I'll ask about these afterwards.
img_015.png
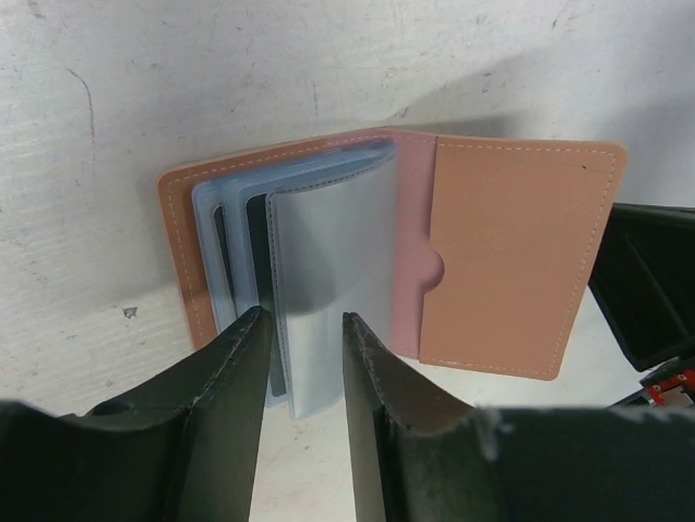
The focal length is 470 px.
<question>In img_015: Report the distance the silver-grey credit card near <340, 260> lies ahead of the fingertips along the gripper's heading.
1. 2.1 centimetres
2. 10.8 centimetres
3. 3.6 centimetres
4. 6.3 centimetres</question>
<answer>1. 2.1 centimetres</answer>
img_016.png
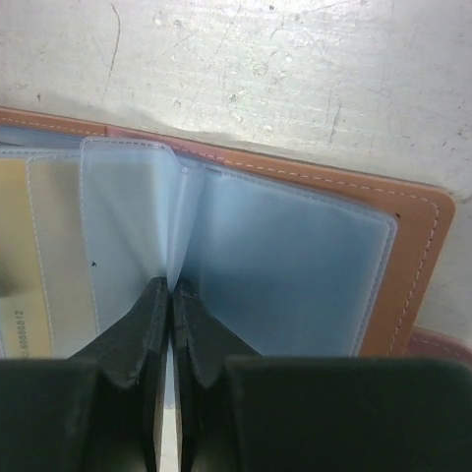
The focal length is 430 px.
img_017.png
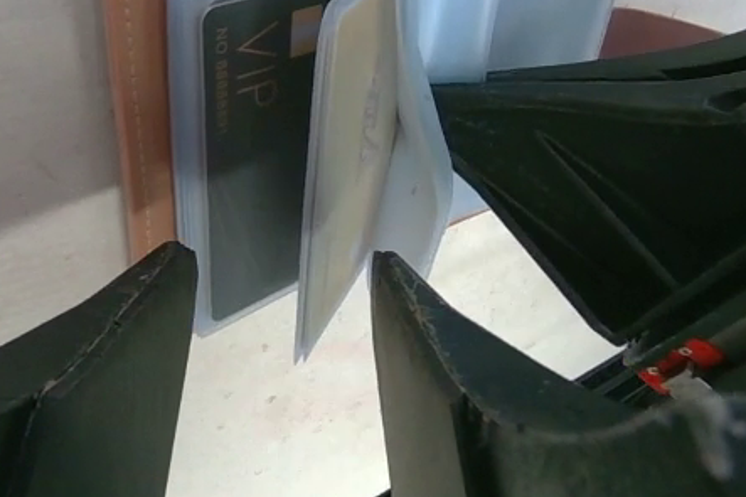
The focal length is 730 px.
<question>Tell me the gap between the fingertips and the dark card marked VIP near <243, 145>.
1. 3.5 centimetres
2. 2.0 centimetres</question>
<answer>1. 3.5 centimetres</answer>
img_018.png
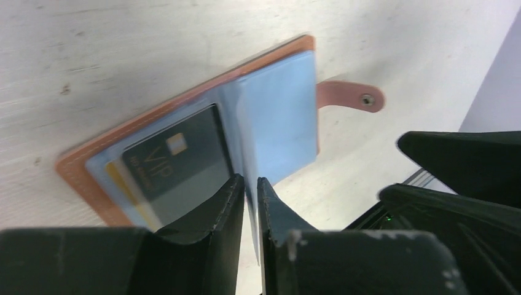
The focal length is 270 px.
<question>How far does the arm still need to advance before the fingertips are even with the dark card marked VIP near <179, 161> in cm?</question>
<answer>0.6 centimetres</answer>
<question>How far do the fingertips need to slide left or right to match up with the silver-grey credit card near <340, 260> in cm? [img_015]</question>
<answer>1.2 centimetres to the right</answer>
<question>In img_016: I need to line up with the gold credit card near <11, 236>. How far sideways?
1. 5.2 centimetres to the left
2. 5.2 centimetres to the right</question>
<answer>1. 5.2 centimetres to the left</answer>
